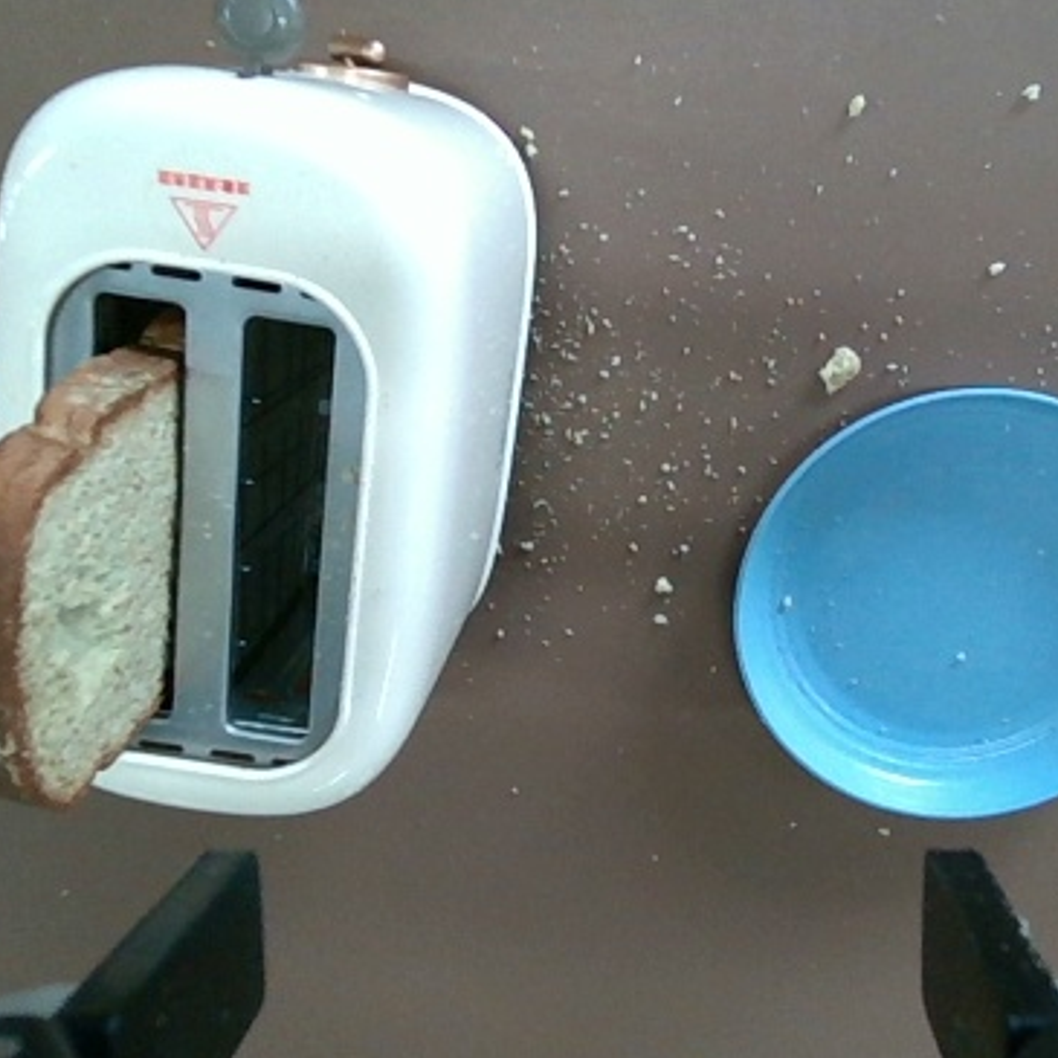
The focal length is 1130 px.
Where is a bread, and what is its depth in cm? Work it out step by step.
Location: (56, 610)
Endpoints: (44, 803), (67, 378)
Apparent size = √((67 − 44)² + (803 − 378)²) = 426 px
Physical size ≈ 10.4 cm
Depth = focal length × physical size ÷ apparent size = 1130 × 10.4 ÷ 426 = 27.6 cm
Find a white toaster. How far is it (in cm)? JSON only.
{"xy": [331, 218], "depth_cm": 29.0}
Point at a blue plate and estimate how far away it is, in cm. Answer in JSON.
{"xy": [969, 595], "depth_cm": 49.0}
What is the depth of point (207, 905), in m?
0.133
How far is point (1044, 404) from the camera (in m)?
0.447
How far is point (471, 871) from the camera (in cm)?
53.7
